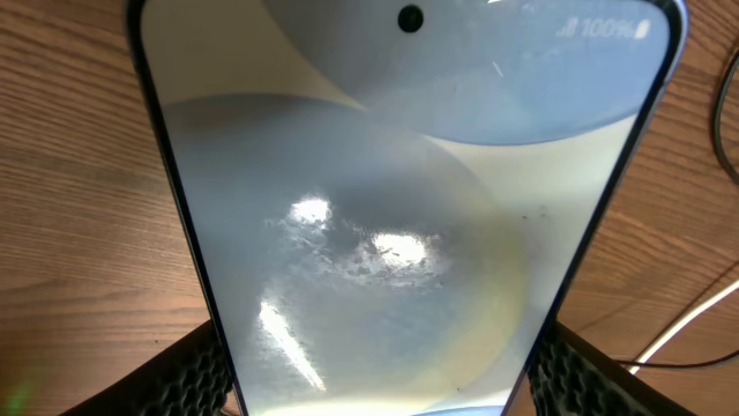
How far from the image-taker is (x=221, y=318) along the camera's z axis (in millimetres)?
80

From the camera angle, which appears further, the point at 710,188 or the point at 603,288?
the point at 603,288

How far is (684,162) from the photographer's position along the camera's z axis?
29.7 centimetres

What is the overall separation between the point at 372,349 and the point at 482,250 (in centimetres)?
3.5

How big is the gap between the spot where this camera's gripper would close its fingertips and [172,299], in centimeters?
22.8

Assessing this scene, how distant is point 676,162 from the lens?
295 millimetres

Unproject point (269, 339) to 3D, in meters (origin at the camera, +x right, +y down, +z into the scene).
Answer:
(-0.023, 0.029, 0.083)

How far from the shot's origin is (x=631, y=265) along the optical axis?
0.360 metres

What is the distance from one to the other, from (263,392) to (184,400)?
1.00 inches

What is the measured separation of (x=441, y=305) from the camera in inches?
3.10

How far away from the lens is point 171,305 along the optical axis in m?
0.273

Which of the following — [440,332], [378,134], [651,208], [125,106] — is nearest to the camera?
[378,134]

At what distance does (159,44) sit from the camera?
0.174 ft

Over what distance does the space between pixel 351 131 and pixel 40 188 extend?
0.765 ft

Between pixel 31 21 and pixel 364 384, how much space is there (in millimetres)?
210

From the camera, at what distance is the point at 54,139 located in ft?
0.639

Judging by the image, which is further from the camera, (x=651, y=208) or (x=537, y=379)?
(x=651, y=208)

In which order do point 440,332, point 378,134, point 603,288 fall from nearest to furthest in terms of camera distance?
point 378,134 < point 440,332 < point 603,288

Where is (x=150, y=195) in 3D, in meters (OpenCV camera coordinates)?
(-0.132, -0.008, 0.223)

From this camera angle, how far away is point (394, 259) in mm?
73

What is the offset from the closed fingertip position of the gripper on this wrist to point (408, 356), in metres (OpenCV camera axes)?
(0.010, 0.000, -0.009)

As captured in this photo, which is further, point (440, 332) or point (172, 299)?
point (172, 299)

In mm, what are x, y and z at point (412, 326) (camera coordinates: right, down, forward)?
(9, 26, 82)

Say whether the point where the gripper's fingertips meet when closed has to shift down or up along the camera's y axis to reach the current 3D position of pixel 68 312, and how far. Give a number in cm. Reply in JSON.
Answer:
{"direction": "down", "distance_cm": 3.8}

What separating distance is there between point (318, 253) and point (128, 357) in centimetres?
30.6

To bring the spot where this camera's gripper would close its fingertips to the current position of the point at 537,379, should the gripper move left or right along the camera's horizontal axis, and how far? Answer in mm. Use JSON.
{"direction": "right", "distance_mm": 41}

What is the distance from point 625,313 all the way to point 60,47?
521mm
